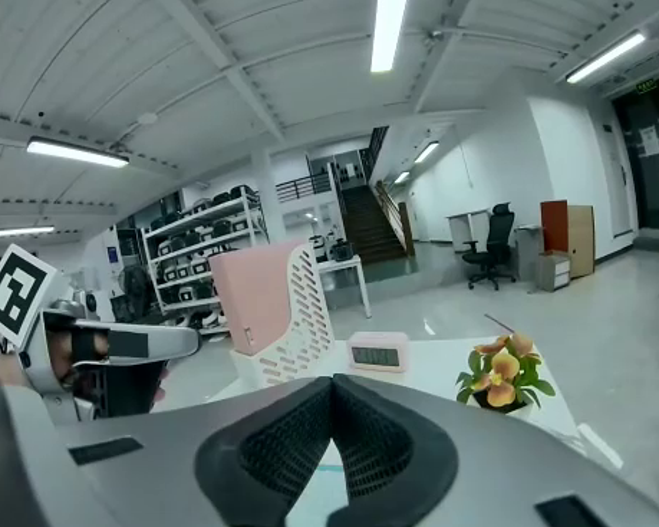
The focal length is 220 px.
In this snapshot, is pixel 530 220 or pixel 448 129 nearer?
pixel 530 220

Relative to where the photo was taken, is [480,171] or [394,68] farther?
[480,171]

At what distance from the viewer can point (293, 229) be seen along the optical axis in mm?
4194

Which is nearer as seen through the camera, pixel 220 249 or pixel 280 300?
pixel 280 300

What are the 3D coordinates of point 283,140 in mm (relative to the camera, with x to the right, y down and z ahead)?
(-669, -1791, 2879)

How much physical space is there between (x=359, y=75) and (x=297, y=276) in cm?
267.8

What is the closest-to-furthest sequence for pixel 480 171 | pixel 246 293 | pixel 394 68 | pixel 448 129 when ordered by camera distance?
pixel 246 293
pixel 394 68
pixel 480 171
pixel 448 129

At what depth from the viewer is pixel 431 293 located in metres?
2.793

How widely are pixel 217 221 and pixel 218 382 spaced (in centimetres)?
208.0

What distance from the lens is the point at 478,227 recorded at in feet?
10.108

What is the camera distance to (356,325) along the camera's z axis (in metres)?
2.430

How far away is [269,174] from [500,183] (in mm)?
3430

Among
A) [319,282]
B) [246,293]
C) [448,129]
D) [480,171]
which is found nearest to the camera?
[246,293]

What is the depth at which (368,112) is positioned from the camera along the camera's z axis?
2759mm

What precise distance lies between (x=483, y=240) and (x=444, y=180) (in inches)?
67.26

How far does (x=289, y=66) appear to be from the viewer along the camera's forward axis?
1.704 m

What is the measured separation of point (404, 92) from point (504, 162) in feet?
5.677

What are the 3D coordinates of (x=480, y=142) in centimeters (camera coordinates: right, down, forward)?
(240.3, -194.4, 279.6)

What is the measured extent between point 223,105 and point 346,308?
300.1 cm

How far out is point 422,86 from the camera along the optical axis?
2120 mm

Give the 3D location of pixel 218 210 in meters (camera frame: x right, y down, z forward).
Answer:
(-1.450, -0.698, 2.642)

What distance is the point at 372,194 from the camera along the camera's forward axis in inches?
177.57

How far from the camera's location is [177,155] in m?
2.645
